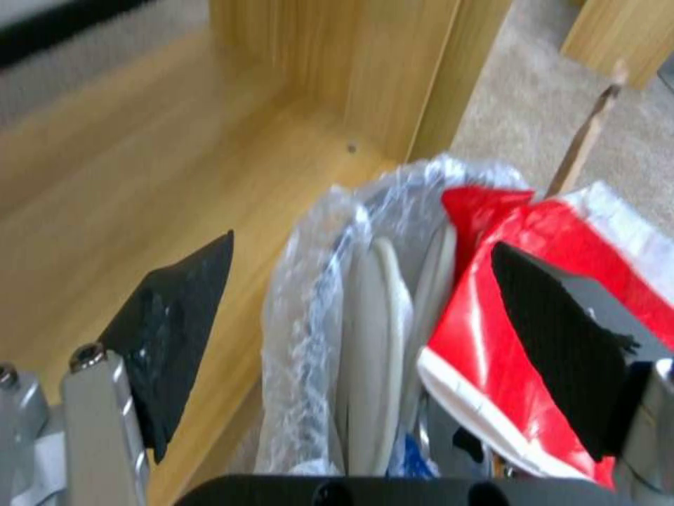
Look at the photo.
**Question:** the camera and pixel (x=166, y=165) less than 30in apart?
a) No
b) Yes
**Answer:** b) Yes

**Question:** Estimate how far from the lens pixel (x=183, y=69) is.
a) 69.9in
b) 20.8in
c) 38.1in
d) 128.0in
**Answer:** b) 20.8in

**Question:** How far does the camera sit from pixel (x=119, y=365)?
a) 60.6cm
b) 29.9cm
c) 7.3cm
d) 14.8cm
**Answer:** c) 7.3cm

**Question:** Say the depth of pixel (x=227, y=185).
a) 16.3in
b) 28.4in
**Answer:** a) 16.3in

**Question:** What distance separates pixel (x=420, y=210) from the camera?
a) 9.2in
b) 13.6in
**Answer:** a) 9.2in

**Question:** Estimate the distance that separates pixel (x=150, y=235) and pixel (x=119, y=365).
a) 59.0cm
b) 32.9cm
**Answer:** b) 32.9cm

